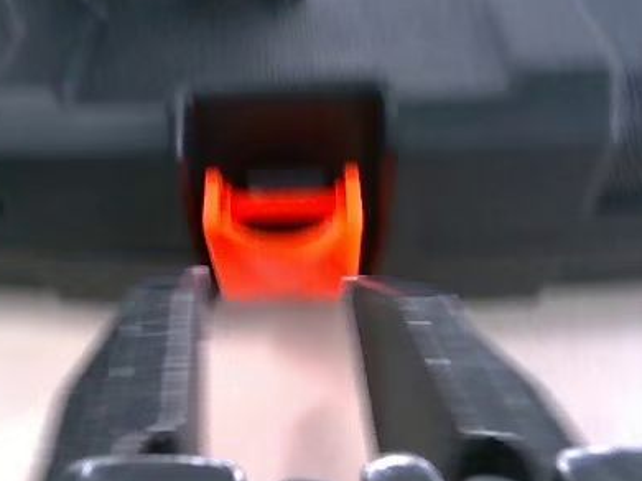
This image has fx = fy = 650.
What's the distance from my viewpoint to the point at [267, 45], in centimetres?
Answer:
11.9 centimetres
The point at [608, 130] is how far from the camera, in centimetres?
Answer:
11.0 centimetres
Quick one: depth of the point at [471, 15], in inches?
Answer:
4.8 inches
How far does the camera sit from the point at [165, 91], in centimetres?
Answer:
11.2 centimetres
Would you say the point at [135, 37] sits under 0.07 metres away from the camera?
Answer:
no
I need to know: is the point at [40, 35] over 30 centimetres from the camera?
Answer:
no
